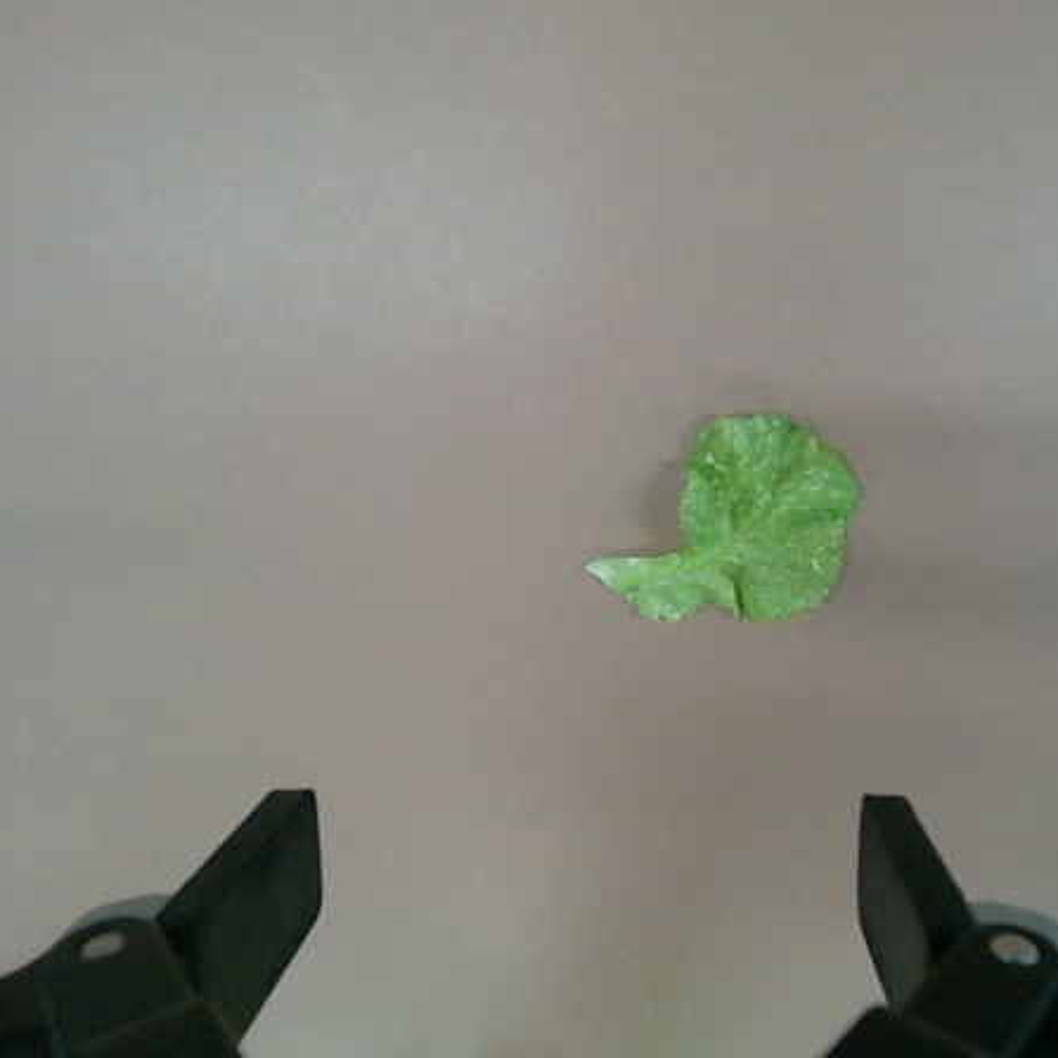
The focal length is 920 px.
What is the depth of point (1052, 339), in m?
0.550
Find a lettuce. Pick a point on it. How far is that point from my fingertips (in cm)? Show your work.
Where the fingertips would meet: at (589, 847), depth ≈ 16.4 cm
Lettuce: at (772, 495), depth ≈ 55.9 cm
Forward = object depth − fingertip depth = 55.9 − 16.4 = 39.5 cm
Right of the fingertips ≈ 8.7 cm
Down from the fingertips ≈ -6.5 cm
Total distance = √(forward² + right² + down²) = √(39.5² + 8.7² + (-6.5)²) = 41.0 cm
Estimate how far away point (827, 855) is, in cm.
62.0
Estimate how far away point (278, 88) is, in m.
0.522
